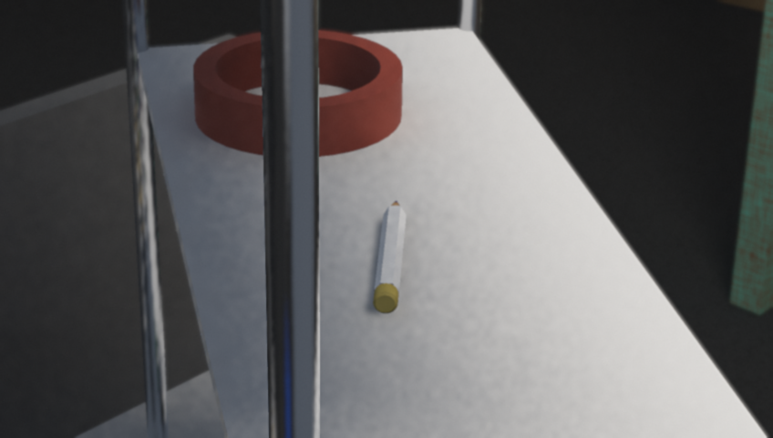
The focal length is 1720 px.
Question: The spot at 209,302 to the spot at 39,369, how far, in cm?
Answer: around 55.6 cm

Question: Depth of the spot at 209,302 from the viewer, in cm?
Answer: around 64.4 cm

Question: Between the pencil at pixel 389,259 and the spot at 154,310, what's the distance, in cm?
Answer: around 31.0 cm

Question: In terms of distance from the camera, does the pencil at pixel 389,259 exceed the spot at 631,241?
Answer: no

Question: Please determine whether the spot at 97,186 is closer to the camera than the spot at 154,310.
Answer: no

